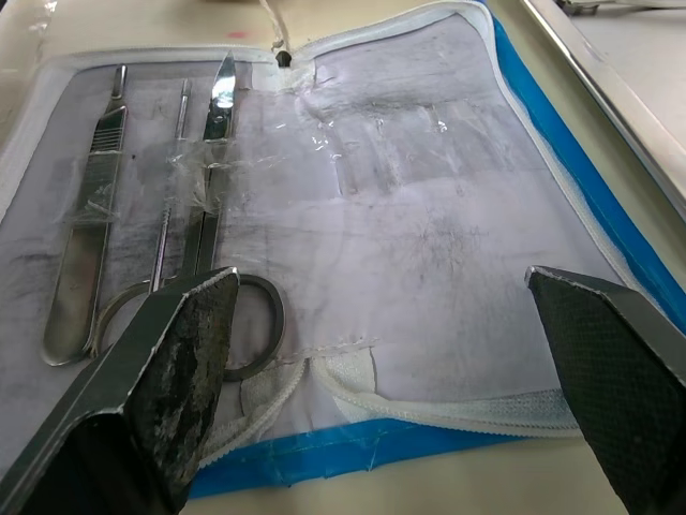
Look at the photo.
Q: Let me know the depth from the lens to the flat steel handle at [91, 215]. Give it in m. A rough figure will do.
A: ~0.11m
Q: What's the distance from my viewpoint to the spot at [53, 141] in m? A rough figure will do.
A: ~0.13m
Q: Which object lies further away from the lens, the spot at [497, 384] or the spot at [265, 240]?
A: the spot at [265, 240]
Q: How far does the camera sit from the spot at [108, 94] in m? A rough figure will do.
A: ~0.15m
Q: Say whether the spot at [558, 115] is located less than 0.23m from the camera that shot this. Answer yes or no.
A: yes
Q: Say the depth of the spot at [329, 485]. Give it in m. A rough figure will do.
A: ~0.08m
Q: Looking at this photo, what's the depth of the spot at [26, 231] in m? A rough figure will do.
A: ~0.11m
